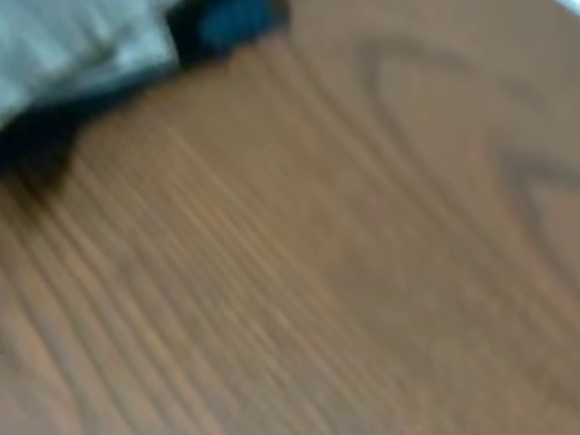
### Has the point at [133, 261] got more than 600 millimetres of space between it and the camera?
no

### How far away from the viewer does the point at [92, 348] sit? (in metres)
Roughly 0.379 metres.

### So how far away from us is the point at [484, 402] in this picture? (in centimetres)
Depth: 32.1 centimetres.

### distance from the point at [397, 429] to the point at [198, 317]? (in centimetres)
Looks like 11.4 centimetres.

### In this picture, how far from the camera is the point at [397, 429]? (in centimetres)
That's 32.6 centimetres.

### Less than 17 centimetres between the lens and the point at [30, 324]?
no

